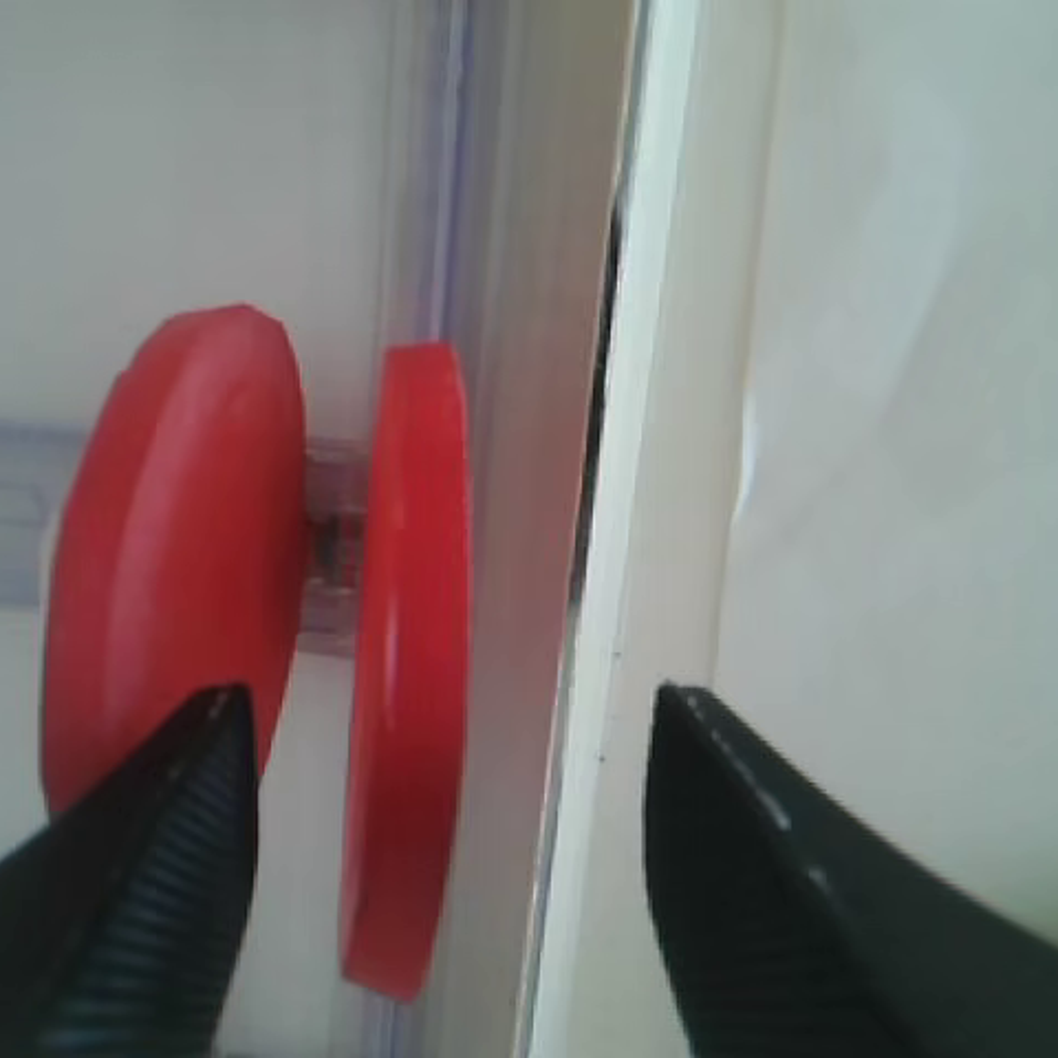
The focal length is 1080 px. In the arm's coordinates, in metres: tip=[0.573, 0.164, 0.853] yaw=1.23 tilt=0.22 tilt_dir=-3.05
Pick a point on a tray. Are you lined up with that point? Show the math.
Tray: at (505, 552)
Where the gripper would land: (450, 730)
Gap right in the image ≈ 0.005 m
Gap up in the image ≈ 0.004 m
Image right, in the arm's axes = (cos(yaw), sin(yaw)) = (cos(1.23), sin(1.23)) = (0.334, 0.942)
Image up, in the arm's axes = (-sin(yaw), cos(yaw)) = (-0.942, 0.334)
Move = gap right · image right + gap up · image up = 0.005 · (0.334, 0.942) + 0.004 · (-0.942, 0.334) = (-0.002, 0.006) m
Goal = tip + move = (0.573, 0.164) + (-0.002, 0.006) = (0.571, 0.170) m
Distance to move = √((-0.002)² + 0.006²) = 0.006 m
Lined up (within 0.02 m)? 0.006 < 0.02, so yes
